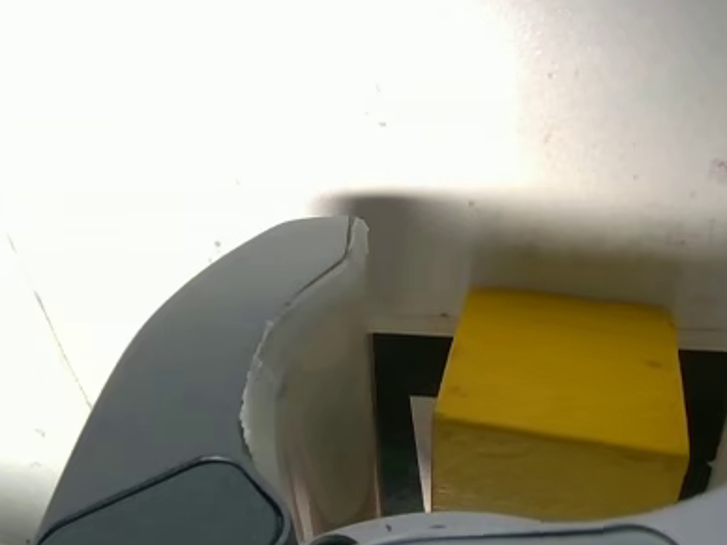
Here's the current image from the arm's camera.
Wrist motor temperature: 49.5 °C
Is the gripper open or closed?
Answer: The gripper is open.
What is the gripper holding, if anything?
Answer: It doesn't appear to be holding anything.
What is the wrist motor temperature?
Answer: The wrist motor temperature is 49.5 °C.
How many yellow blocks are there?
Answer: Just one.
For the spot at pixel (x=132, y=506) and the yellow cube @ (x=566, y=407), whose distance to the camera is larger?
Answer: the yellow cube @ (x=566, y=407)
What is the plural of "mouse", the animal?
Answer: The plural of "mouse" is "mice".
